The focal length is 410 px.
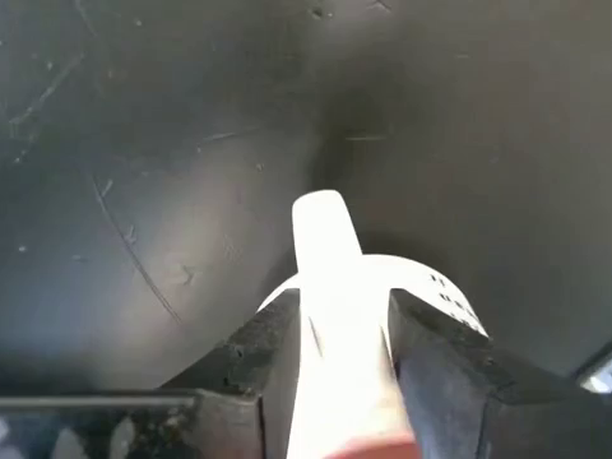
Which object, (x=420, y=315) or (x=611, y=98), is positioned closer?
(x=420, y=315)

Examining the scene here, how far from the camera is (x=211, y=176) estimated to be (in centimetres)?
15.9

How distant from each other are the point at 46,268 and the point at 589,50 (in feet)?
0.746

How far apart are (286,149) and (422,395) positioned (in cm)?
10.3

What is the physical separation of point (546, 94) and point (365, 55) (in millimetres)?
70

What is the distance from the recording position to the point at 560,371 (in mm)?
221

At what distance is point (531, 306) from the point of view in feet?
0.651

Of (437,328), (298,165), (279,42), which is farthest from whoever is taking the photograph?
(298,165)

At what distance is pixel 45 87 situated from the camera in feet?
0.464

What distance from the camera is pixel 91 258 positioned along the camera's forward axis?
17.3cm

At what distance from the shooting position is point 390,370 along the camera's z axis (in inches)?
3.70

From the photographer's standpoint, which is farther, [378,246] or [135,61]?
[378,246]

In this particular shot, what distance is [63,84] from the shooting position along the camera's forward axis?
0.464 ft

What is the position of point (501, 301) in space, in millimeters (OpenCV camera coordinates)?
(94, 35, 196)

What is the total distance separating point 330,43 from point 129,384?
18.4cm

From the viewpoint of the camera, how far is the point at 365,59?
0.143 m

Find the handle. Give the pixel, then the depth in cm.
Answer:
[337,333], 9.8 cm

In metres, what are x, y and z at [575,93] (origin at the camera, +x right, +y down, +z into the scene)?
(0.100, -0.051, 0.152)
